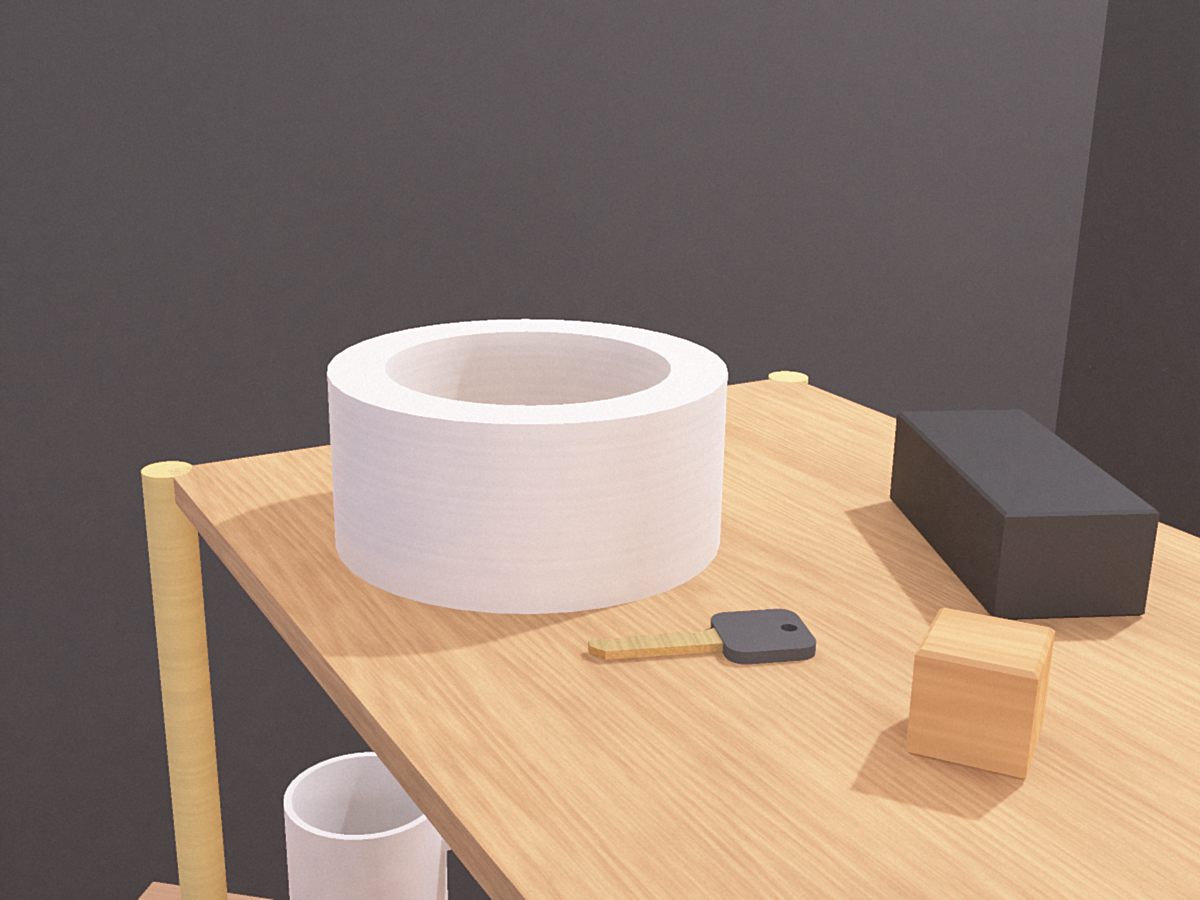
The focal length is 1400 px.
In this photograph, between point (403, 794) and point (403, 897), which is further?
point (403, 794)

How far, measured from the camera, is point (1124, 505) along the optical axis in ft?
1.103

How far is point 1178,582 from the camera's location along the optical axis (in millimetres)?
363

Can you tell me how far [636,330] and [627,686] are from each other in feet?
0.453

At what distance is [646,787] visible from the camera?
26.7 cm

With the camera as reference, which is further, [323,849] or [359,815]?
[359,815]

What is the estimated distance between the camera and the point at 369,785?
2.030 ft

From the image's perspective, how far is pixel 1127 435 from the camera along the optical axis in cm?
362.3

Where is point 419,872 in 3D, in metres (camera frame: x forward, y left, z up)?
(0.572, 0.074, -0.172)

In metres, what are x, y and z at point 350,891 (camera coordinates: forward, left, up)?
(0.562, 0.100, -0.177)

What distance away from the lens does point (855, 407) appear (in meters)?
0.509

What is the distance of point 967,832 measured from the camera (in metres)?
0.254

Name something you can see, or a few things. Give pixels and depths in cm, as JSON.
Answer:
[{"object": "box", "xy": [1023, 515], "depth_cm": 33.0}]

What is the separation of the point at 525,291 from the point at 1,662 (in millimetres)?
455

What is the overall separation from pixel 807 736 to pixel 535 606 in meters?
0.081

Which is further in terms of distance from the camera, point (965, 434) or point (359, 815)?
point (359, 815)

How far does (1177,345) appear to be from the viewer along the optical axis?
11.386 feet

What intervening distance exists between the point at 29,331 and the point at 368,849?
19.95 inches
